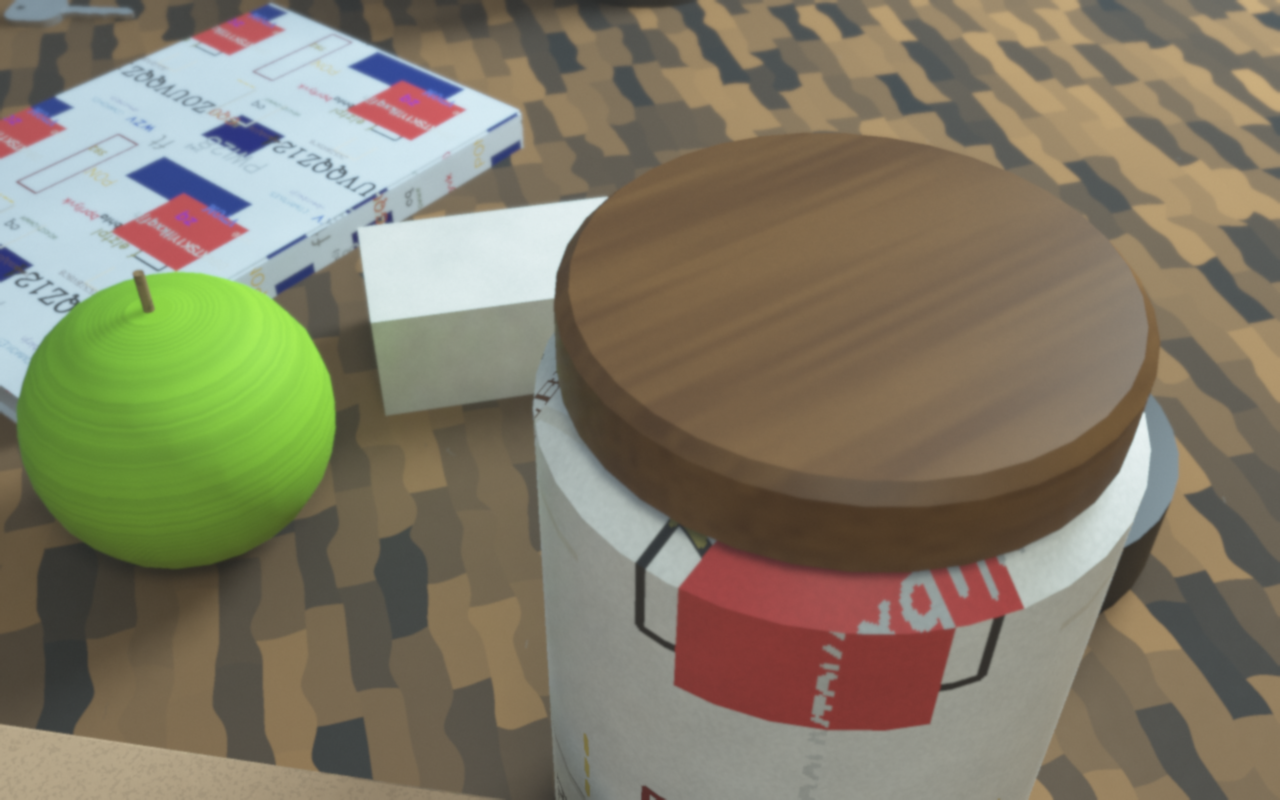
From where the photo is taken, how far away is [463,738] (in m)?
0.287

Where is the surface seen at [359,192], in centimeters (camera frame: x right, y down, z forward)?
(-8.9, -6.6, 42.1)

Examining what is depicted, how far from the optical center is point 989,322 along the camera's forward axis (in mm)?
167

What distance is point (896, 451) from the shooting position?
0.149m

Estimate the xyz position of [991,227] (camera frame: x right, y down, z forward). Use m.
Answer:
(0.049, -0.024, 0.183)

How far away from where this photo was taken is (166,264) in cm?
39.1

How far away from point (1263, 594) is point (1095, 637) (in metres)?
0.046

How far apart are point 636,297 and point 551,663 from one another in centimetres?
7.0

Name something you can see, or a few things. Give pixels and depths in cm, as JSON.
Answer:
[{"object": "jar", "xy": [831, 473], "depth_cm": 14.6}, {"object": "book", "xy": [224, 167], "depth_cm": 43.1}]

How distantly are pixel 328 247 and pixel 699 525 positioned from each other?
0.284m

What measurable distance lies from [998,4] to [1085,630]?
440 mm

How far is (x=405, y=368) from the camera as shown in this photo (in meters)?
0.355

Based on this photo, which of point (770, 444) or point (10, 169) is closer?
point (770, 444)

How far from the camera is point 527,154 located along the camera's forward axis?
0.466m

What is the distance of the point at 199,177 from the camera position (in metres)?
0.426

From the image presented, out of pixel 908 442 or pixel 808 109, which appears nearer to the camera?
pixel 908 442

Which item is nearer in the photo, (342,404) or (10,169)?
(342,404)

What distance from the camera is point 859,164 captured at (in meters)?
0.194
